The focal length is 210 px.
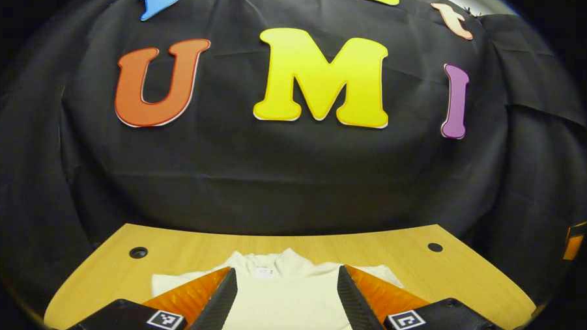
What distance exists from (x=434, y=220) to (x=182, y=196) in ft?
2.611

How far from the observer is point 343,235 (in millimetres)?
513

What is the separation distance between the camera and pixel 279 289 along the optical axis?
0.956ft

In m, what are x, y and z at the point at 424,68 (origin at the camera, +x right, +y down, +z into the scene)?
(0.392, -0.346, 0.476)

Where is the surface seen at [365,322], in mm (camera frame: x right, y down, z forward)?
(36, 86, 69)

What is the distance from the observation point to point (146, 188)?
1.500ft

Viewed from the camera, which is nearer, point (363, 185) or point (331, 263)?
point (331, 263)

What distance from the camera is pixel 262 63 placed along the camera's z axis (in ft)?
1.432

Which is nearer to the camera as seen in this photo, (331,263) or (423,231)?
(331,263)

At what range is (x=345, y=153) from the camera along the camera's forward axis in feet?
1.614

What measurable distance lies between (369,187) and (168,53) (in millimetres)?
698

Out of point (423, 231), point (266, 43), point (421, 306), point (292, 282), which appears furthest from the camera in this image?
point (423, 231)

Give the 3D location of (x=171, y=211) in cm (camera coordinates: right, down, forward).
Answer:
(-32.9, 13.6, 47.7)

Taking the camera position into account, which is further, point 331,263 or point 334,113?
point 334,113

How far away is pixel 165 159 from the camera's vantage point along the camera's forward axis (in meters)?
0.451

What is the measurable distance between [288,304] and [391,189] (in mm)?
437

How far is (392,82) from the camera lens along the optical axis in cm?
47.4

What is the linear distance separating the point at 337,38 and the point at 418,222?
66.8 centimetres

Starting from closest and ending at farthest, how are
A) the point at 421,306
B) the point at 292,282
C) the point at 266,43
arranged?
the point at 421,306 → the point at 292,282 → the point at 266,43

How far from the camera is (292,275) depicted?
1.112 feet

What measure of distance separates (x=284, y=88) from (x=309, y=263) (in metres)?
0.433

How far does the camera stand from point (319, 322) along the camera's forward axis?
8.46 inches

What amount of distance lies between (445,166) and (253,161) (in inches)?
22.59
